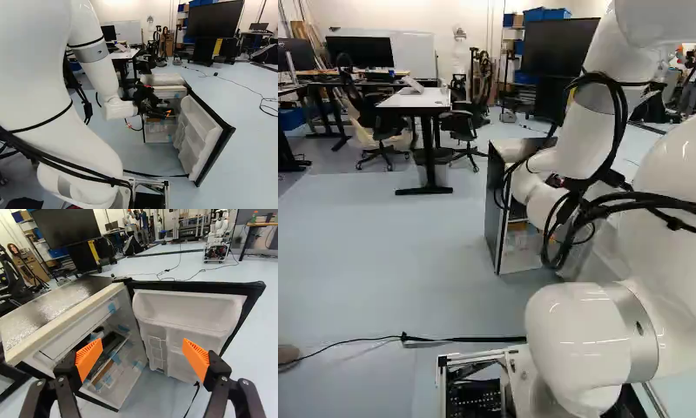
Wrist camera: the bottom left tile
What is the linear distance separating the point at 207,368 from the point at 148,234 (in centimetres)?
812.1

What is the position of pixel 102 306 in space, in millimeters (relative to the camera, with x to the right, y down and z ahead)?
(-201, -55, 508)

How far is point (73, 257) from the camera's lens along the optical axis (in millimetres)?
3282

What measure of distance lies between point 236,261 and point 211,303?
3.135m

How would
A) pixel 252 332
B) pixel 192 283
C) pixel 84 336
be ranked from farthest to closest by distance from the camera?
pixel 252 332 → pixel 84 336 → pixel 192 283

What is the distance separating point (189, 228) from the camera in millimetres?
4629

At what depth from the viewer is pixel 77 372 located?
114 millimetres

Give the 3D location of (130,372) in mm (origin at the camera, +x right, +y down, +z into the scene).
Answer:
(-114, 479, 913)

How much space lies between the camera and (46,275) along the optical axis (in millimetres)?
3745

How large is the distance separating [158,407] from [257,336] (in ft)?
3.828

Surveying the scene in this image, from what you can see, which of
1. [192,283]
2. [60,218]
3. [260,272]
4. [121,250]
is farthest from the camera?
[121,250]

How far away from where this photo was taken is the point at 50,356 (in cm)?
36.2

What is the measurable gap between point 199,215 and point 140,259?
3.371 metres

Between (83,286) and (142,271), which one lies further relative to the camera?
(142,271)

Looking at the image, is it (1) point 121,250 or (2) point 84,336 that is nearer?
(2) point 84,336

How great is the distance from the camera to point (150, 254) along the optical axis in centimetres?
439.4

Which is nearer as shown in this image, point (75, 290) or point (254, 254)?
point (75, 290)

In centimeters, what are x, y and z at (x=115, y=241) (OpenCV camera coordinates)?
(-145.3, -399.4, 541.5)

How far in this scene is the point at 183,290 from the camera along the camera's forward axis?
383 millimetres

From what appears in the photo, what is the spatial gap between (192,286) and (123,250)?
19.166 feet

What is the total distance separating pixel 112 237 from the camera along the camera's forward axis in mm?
5318

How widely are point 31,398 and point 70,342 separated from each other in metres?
0.394

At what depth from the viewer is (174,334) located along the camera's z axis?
49.6cm
